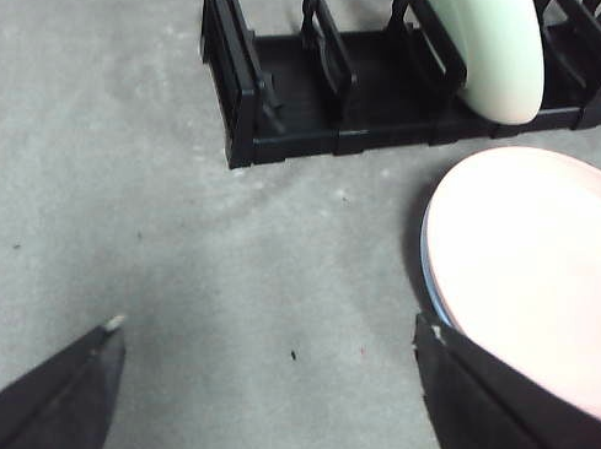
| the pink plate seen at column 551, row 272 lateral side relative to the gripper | right |
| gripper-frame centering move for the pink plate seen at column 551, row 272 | right by 192 mm; down by 113 mm |
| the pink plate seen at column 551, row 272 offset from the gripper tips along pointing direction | 240 mm |
